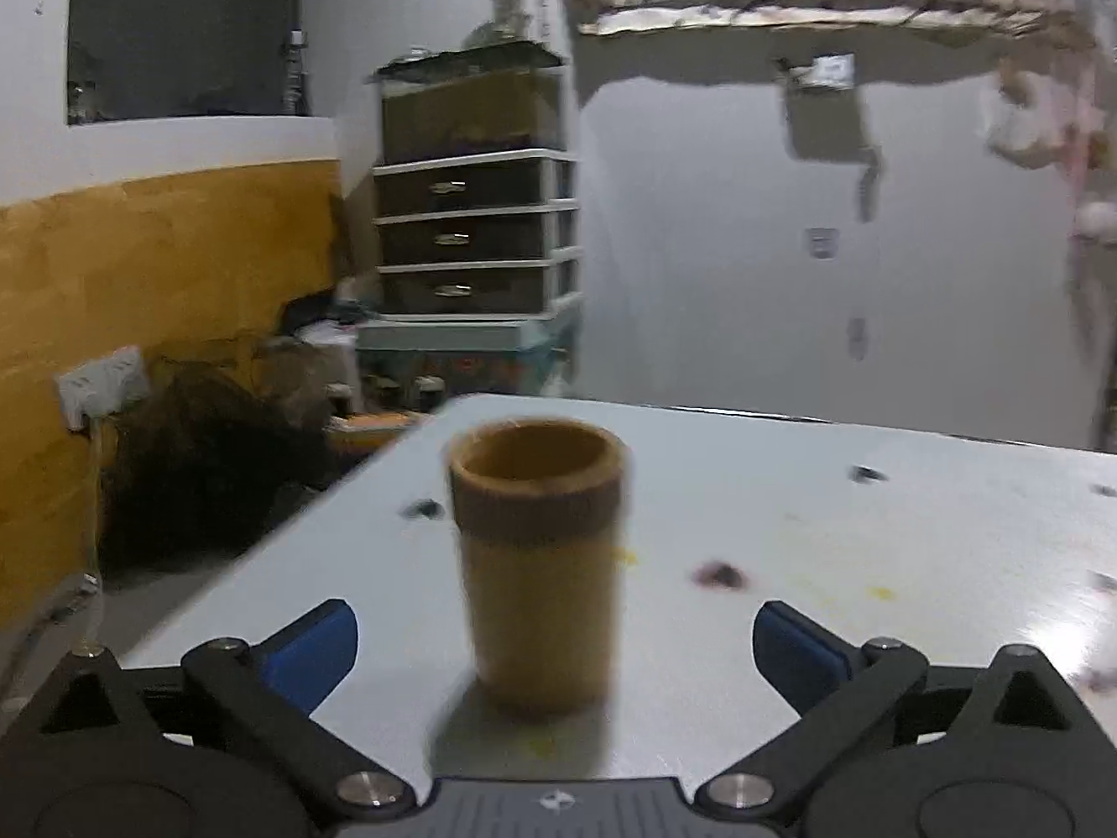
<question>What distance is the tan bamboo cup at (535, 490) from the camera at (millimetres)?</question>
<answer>222 mm</answer>
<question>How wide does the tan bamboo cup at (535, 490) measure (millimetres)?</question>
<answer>63 mm</answer>
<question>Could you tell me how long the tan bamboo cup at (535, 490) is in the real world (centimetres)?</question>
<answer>13.4 cm</answer>
